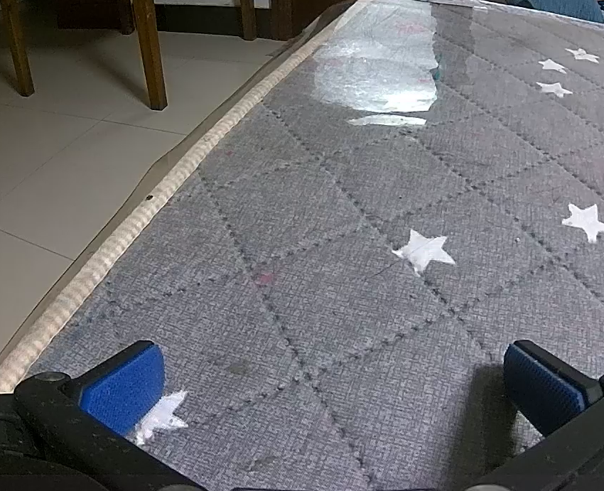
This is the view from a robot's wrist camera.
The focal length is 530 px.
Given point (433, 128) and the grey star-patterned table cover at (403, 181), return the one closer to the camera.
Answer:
The grey star-patterned table cover at (403, 181)
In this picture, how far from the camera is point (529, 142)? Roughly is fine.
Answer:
27 cm
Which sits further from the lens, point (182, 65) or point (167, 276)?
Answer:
Point (182, 65)
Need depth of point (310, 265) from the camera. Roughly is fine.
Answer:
21 cm
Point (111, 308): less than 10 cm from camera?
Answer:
No
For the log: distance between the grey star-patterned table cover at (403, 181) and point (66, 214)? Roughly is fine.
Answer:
133 cm
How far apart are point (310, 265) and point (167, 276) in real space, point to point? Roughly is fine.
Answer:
6 cm
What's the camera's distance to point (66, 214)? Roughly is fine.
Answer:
137 cm
